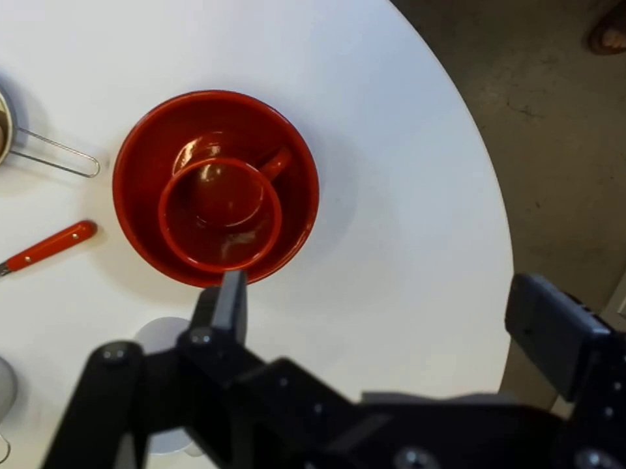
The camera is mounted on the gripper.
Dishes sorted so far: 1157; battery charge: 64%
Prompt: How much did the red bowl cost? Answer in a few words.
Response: I can't tell from the photo.

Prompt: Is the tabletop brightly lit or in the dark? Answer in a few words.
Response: It's brightly lit.

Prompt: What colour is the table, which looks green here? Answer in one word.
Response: White

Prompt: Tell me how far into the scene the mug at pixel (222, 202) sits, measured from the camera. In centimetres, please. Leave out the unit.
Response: 42.8

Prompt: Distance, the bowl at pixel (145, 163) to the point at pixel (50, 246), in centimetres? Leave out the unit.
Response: 12.4

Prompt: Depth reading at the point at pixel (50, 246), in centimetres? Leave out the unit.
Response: 41.6

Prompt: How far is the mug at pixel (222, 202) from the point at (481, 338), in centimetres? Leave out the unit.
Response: 30.7

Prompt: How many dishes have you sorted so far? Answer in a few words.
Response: 1157 dishes

